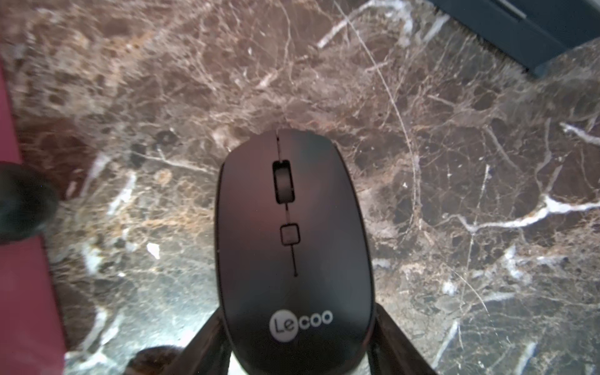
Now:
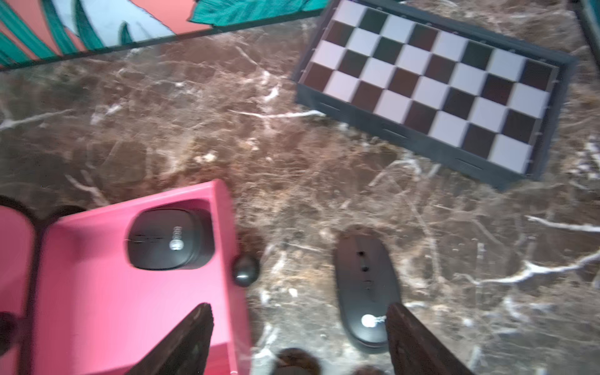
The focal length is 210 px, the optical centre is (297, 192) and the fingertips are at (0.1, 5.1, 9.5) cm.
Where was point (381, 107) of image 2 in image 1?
out of view
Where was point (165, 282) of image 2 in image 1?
out of view
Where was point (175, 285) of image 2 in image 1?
out of view
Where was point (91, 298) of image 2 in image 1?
out of view
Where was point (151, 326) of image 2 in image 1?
out of view
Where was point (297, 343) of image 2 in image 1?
[163, 339]
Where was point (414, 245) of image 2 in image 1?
[386, 166]
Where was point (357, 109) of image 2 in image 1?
out of view
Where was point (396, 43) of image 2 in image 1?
out of view
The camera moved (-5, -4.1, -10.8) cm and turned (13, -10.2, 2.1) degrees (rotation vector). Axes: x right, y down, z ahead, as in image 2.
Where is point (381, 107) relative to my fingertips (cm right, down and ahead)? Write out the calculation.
Match in image 1: out of view, so can't triangulate
Depth by eye ~ 21.1 cm
Right of the camera ~ 8.5 cm
Down from the camera ~ -8.0 cm
From the fingertips = (right, down, depth) - fingertips = (8.5, -8.0, 21.1) - (0.1, 5.1, 9.5) = (8.4, -13.1, 11.6) cm
If I closed now, would that point be between the fingertips? no
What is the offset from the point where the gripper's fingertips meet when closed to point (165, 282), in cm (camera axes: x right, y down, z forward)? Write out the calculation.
Match in image 1: out of view, so can't triangulate
Depth by eye ~ 22.7 cm
Right of the camera ~ -14.2 cm
Down from the camera ~ 9.0 cm
From the fingertips = (right, down, depth) - fingertips = (-14.2, 9.0, 22.7) - (0.1, 5.1, 9.5) = (-14.3, 3.9, 13.2) cm
If I closed now, would that point be between the fingertips? no
